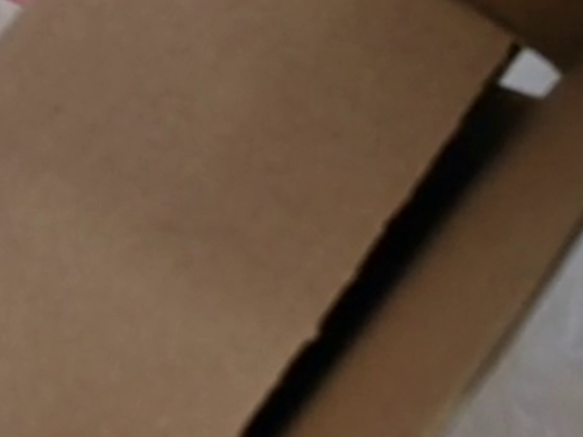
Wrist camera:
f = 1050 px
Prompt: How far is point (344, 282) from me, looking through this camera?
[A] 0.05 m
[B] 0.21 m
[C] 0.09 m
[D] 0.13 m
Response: D

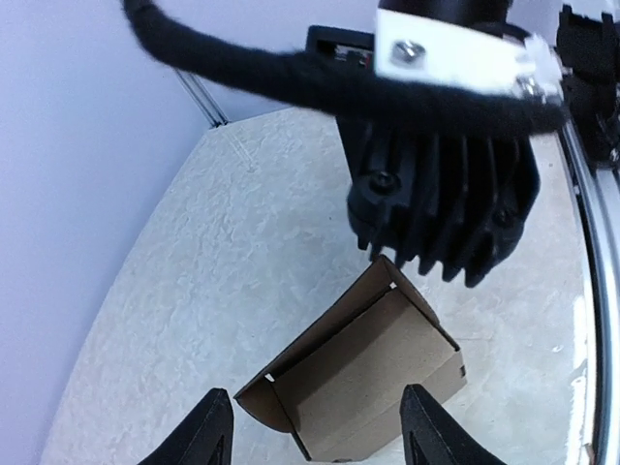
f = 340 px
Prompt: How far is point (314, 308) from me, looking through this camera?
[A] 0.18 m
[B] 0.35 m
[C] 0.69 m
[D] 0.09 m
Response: B

